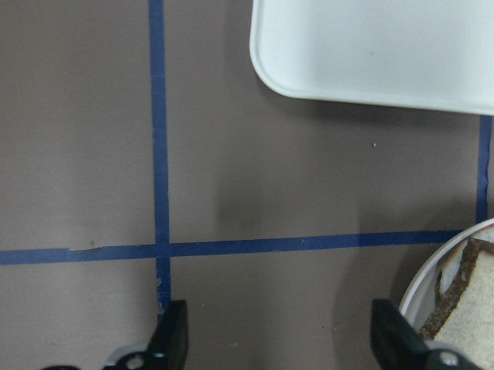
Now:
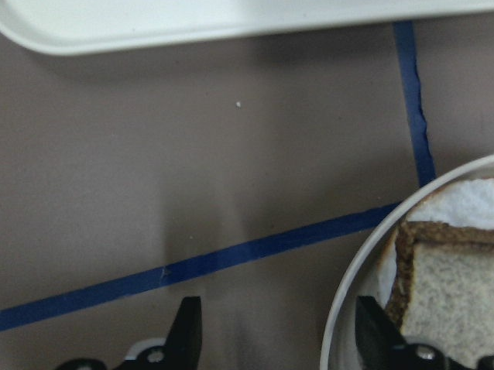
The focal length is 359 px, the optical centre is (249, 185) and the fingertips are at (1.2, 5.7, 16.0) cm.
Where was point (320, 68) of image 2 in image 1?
[430, 134]
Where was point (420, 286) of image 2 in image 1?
[476, 278]
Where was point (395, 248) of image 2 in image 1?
[462, 254]
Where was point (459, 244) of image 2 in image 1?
out of view
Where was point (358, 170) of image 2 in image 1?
[439, 203]
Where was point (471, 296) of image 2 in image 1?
out of view
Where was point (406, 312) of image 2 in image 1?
[464, 293]
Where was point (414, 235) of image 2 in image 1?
[479, 246]
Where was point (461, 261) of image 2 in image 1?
out of view
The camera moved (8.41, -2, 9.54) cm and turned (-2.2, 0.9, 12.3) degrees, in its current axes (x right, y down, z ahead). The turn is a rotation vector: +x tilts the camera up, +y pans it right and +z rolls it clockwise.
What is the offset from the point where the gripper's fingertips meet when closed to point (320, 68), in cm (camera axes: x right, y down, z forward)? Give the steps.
Match in image 1: (430, 134)
Lens distortion: small
Corrected for the turn = (430, 134) rotated by (2.2, -0.9, -12.3) degrees = (408, 83)
Parallax in x = 408 - 320 = 88 px
Pixels from centre = 408 - 249 = 159 px
Depth = (focal length * move right - pixels from centre * move ahead) / parallax = (359 * 8.41 - 159 * 9.54) / 88 = (3019.19 - 1516.86) / 88 = 1502.33 / 88 = 17.1 cm
Right of the camera = (x - centre x) * depth / focal length = (320 - 249) * 17.1 / 359 = 3.4 cm
Down from the camera = (y - centre y) * depth / focal length = (68 - 185) * 17.1 / 359 = -5.6 cm
Offset = (right, down, depth) - fingertips = (3.4, -5.6, 17.1) - (1.2, 5.7, 16.0) = (2.2, -11.3, 1.1) cm
Is that point where the fingertips would close? no
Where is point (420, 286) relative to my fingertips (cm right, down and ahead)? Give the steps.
Match in image 1: (476, 278)
Lens distortion: small
Corrected for the turn = (476, 278) rotated by (2.2, -0.9, -12.3) degrees = (480, 214)
Parallax in y = 214 - 286 = -72 px
Pixels from centre = 214 - 185 = 29 px
Depth = (focal length * move down - pixels from centre * move ahead) / parallax = (359 * (-2) - 29 * 9.54) / (-72) = (-718 - 276.66) / (-72) = -994.66 / (-72) = 13.8 cm
Right of the camera = (x - centre x) * depth / focal length = (420 - 249) * 13.8 / 359 = 6.6 cm
Down from the camera = (y - centre y) * depth / focal length = (286 - 185) * 13.8 / 359 = 3.9 cm
Offset = (right, down, depth) - fingertips = (6.6, 3.9, 13.8) - (1.2, 5.7, 16.0) = (5.4, -1.8, -2.2) cm
Is that point where the fingertips would close? no
